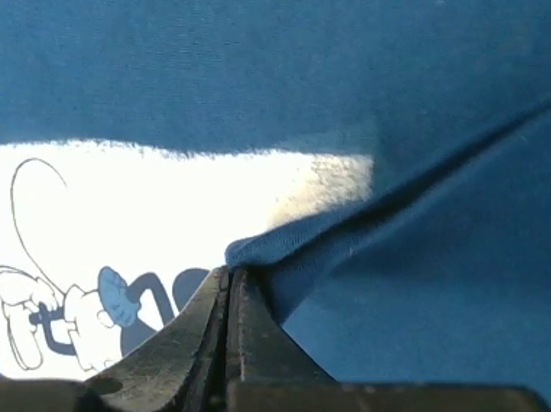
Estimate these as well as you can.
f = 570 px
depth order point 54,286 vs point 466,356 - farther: Point 54,286.
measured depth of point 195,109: 17.3cm.
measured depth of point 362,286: 16.9cm.
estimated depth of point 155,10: 16.8cm.
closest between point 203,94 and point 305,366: Point 305,366.
